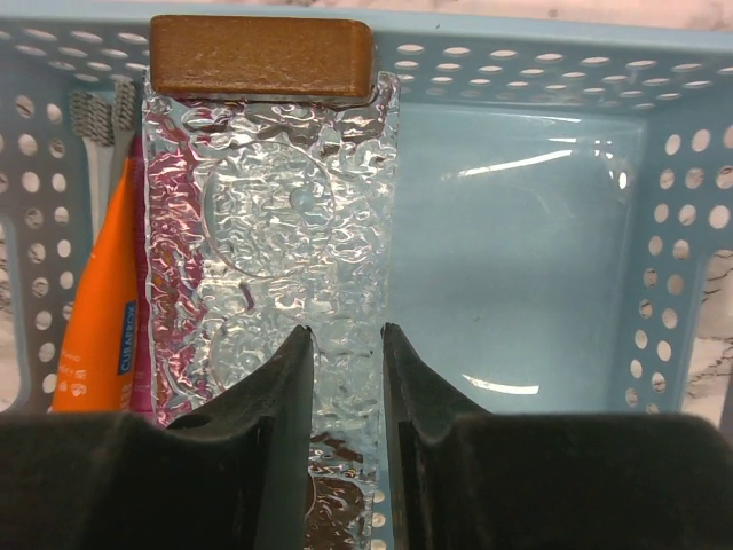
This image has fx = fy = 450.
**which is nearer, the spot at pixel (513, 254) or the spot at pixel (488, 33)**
The spot at pixel (488, 33).

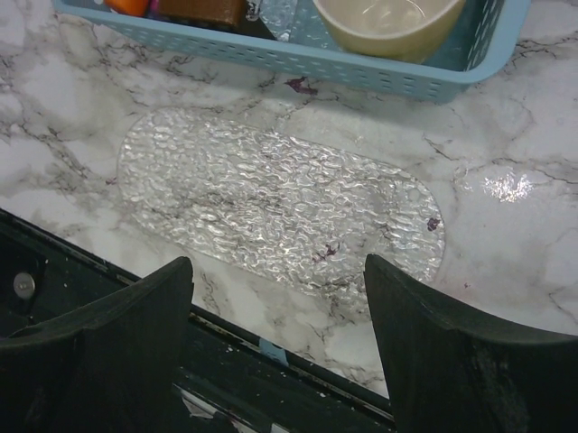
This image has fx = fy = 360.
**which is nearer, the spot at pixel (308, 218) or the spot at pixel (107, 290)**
The spot at pixel (308, 218).

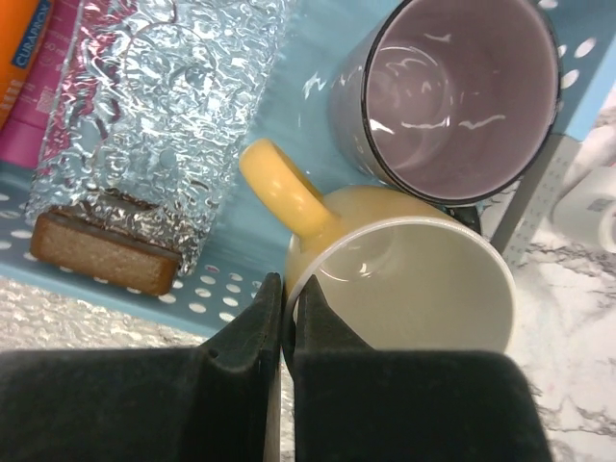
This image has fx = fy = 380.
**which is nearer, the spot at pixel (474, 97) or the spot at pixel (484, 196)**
The spot at pixel (484, 196).

